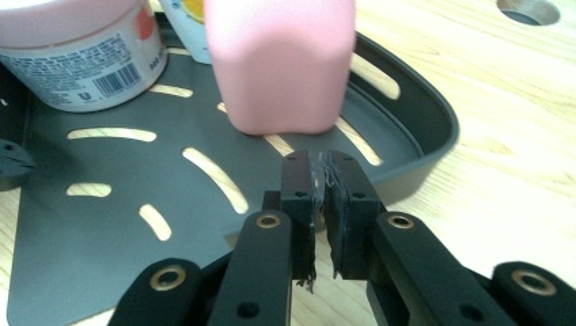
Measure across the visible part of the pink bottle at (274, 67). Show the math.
Physical span ≈ 6.4 cm
Opposite edges: (213, 67), (348, 67)
Apparent span = 348 - 213 = 135 px
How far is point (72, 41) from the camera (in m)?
0.148
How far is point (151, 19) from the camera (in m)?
0.187
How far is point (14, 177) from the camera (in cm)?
12.9
